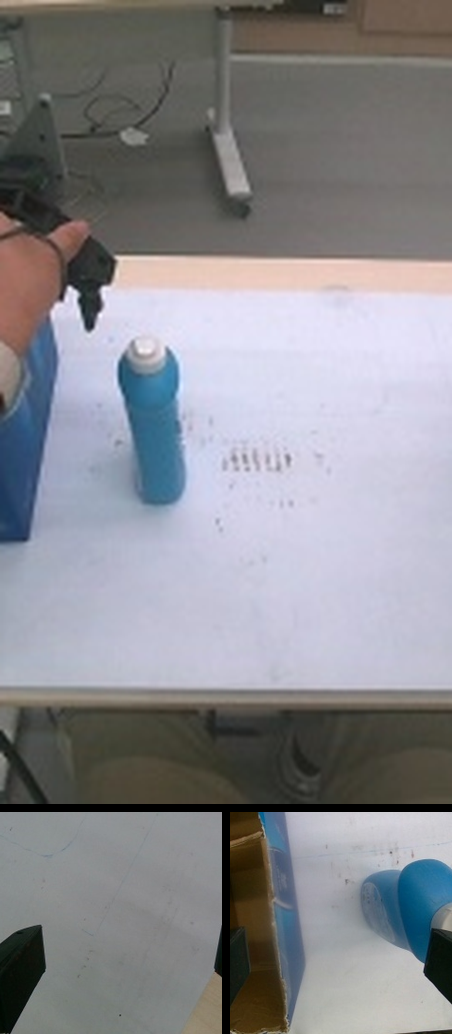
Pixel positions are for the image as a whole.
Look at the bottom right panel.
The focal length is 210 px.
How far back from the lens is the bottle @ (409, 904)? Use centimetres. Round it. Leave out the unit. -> 16
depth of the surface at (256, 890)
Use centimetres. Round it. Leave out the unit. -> 29
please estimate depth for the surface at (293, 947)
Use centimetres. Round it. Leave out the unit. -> 22
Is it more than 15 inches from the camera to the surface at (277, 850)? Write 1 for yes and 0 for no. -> 0
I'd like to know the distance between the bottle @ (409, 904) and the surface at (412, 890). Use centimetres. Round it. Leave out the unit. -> 1
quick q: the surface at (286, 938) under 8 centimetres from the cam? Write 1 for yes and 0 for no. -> 0
